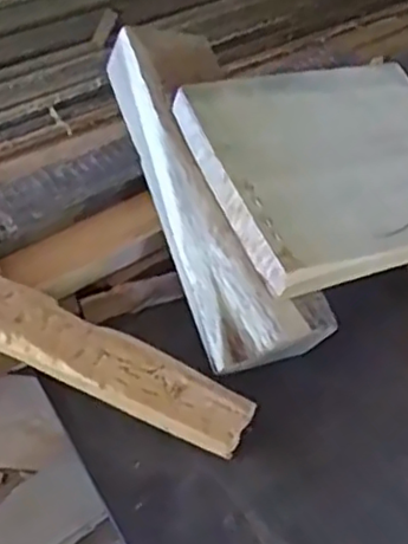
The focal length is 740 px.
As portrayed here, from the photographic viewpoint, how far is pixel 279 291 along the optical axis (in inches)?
15.70

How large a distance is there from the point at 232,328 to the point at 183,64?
0.623 feet

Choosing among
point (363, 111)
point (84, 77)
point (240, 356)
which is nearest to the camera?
point (240, 356)

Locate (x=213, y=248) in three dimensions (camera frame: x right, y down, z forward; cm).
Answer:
(0.6, -1.3, 42.4)

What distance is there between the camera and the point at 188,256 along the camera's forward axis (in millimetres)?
432

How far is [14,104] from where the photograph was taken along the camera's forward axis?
133.7cm

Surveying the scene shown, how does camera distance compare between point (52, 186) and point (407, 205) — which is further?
point (52, 186)

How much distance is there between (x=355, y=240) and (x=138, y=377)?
14.3cm

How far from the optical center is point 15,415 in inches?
49.79

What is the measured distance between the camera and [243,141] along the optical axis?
1.396 ft

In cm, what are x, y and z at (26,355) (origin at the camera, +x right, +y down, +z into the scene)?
(-9.7, 4.5, 40.5)

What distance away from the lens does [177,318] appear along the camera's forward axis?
18.51 inches

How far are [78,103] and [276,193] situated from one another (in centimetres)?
103.0

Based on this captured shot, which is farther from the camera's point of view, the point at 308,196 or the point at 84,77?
the point at 84,77

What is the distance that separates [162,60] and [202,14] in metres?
1.065

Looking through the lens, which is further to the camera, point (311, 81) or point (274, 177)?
point (311, 81)

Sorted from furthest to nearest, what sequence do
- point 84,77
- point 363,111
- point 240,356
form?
point 84,77 > point 363,111 > point 240,356

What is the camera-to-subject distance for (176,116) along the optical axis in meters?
0.451

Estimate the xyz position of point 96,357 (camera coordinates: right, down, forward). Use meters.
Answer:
(-0.058, 0.046, 0.401)

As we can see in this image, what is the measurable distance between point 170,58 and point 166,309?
0.551 feet

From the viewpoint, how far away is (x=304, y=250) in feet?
1.311

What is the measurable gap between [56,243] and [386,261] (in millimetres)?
210

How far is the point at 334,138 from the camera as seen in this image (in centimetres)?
43.8
